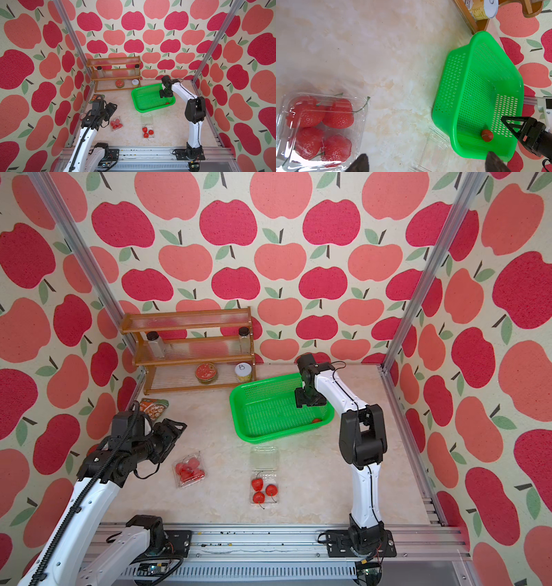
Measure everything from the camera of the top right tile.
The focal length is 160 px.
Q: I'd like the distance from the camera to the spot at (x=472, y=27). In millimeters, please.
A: 441 millimeters
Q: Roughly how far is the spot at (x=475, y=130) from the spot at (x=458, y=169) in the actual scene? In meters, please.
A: 0.12 meters
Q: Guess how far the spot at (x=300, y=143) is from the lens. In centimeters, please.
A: 21 centimeters
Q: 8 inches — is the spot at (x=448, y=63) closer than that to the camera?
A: No
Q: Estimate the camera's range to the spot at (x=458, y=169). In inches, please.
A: 19 inches
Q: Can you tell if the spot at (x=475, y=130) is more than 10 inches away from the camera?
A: Yes
